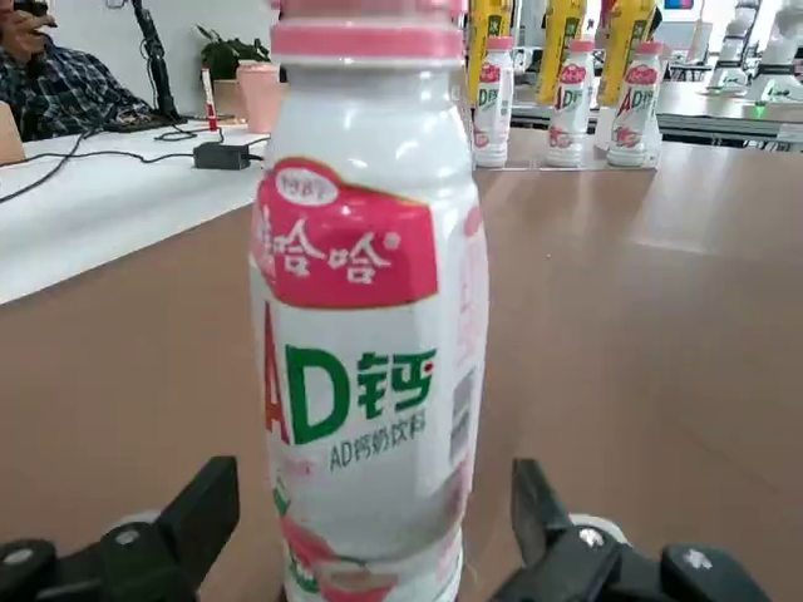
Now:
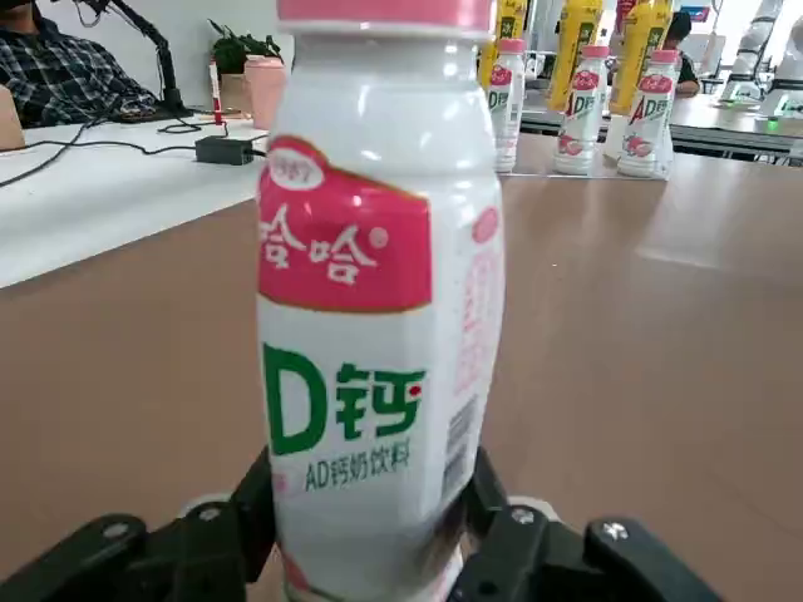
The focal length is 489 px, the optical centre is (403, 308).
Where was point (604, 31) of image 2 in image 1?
[590, 23]
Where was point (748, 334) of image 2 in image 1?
[735, 313]
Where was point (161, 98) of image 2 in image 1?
[155, 106]
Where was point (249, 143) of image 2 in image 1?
[245, 148]
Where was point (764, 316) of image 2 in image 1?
[751, 296]
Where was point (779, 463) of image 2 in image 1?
[763, 430]
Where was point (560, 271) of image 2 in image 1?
[553, 261]
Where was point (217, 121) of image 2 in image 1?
[212, 127]
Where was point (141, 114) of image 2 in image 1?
[136, 123]
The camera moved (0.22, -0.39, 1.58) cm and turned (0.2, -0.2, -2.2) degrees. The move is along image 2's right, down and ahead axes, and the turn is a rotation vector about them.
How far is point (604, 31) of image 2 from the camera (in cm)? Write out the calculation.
Same point in image 1: (590, 23)
Lens distortion: small
With the camera's turn undone = (590, 23) rotated by (-0.2, 0.2, 2.2) degrees = (602, 32)
Disparity in x = 602 − 604 = -2 px, too small to triangulate
Depth by eye ≈ 80.8 cm
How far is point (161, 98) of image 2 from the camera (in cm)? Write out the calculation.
Same point in image 1: (155, 106)
Lens distortion: small
With the camera's turn undone = (155, 106) rotated by (-0.2, 0.2, 2.2) degrees = (165, 99)
Disparity in x = 165 − 161 = 4 px, too small to triangulate
Depth by eye ≈ 123.4 cm
